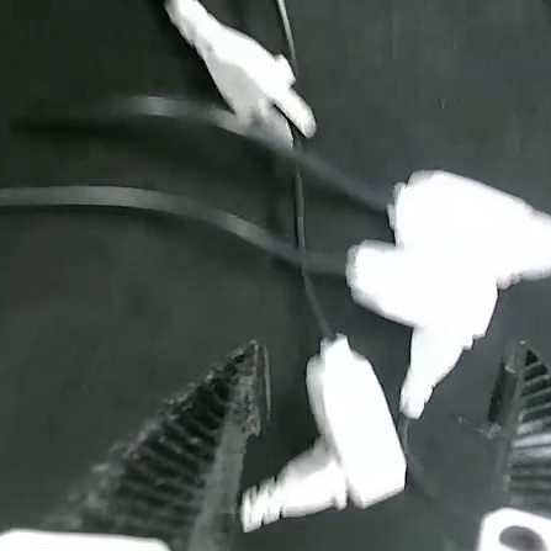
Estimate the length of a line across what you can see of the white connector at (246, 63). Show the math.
True size ≈ 1.9 cm
Edges: (216, 84), (266, 50)
Apparent size = √((266 − 216)² + (84 − 50)²) = 60 px
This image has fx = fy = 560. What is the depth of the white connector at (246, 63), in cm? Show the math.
Distance from the camera = focal length × true size ÷ apparent size = 560 × 1.9 ÷ 60 = 17.7 cm
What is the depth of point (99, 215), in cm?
17.7
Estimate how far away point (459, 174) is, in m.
0.232
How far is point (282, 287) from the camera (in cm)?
20.8
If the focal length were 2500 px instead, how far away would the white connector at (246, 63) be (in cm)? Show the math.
Distance from the camera = focal length × true size ÷ apparent size = 2500 × 1.9 ÷ 60 = 79.2 cm
